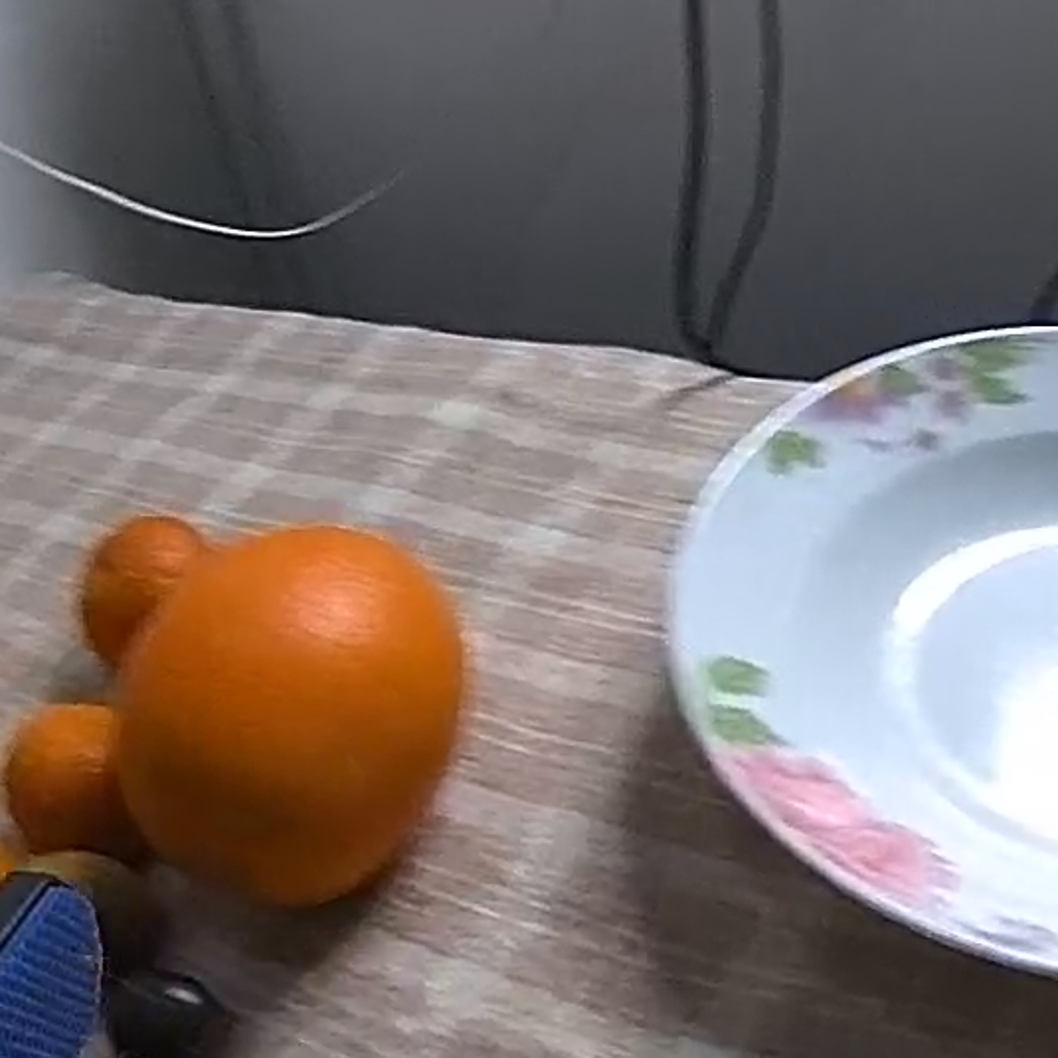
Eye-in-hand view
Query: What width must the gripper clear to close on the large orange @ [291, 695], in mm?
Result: Around 62 millimeters across.
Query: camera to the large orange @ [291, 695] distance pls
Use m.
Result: Somewhere near 0.200 meters.
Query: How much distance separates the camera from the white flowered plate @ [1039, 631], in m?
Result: Close to 0.246 meters.
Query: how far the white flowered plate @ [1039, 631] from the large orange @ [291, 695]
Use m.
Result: Approximately 0.152 meters.
